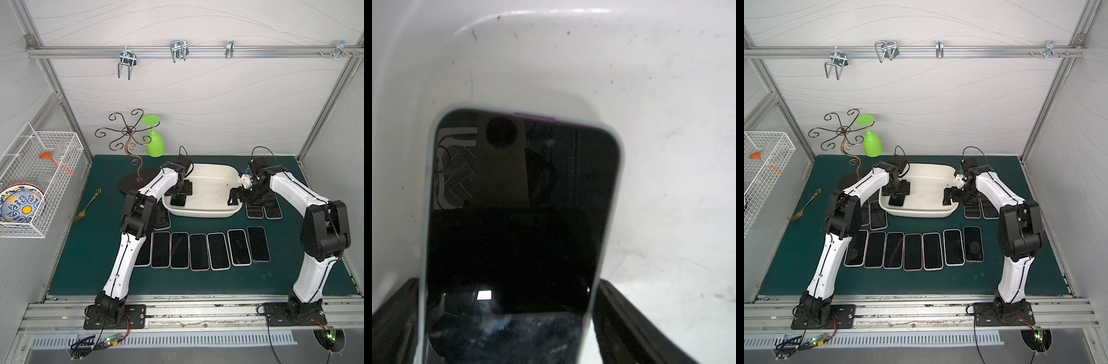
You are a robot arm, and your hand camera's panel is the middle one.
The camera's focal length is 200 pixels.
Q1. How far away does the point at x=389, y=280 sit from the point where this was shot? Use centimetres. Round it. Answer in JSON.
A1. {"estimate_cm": 8}

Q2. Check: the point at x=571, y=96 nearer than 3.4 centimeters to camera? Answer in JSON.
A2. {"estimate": false}

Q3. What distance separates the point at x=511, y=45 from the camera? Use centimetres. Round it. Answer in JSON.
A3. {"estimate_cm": 7}

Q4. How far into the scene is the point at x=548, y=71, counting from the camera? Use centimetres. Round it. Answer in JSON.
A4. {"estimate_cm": 7}

